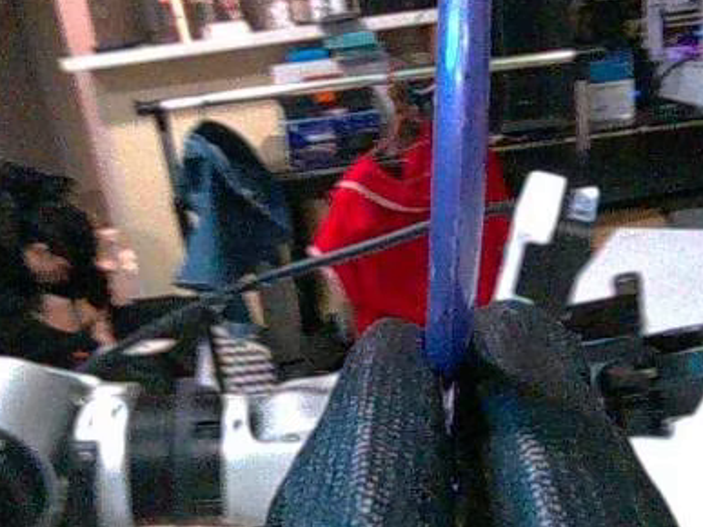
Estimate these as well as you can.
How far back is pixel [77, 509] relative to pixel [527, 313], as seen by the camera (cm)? 21.1
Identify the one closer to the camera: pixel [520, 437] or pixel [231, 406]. pixel [520, 437]
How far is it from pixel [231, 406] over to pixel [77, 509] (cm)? 7.1
